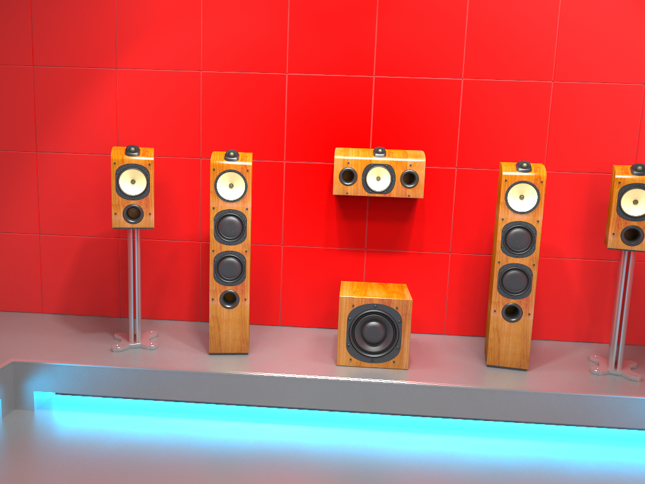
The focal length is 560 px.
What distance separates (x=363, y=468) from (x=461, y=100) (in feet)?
6.68

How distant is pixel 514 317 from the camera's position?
2810mm

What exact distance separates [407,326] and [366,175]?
0.85 meters

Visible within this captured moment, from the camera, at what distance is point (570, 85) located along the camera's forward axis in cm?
313

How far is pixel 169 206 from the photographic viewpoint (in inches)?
132

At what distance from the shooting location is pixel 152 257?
11.2 feet

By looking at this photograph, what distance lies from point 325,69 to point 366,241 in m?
1.02

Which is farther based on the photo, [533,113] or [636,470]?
[533,113]

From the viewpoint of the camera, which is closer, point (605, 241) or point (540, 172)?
point (540, 172)

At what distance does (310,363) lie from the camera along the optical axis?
2.82 meters

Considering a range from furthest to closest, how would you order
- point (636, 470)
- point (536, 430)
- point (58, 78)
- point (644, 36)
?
point (58, 78)
point (644, 36)
point (536, 430)
point (636, 470)

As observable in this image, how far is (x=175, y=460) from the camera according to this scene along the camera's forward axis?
7.67ft

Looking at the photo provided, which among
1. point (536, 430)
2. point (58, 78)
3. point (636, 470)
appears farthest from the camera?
point (58, 78)

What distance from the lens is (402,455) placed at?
2.45m

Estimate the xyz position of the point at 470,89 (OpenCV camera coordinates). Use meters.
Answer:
(0.84, -0.86, 3.16)

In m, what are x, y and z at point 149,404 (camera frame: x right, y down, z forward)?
(-0.88, 0.83, 2.85)

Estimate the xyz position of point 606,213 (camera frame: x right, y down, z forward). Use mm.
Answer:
(1634, -165, 3216)

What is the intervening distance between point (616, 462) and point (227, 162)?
225 cm

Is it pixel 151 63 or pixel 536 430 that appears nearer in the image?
pixel 536 430

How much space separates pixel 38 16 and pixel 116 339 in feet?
6.32

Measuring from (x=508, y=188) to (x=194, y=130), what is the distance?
180 cm

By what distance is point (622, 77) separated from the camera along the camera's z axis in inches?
122

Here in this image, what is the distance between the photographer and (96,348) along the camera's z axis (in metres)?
2.93
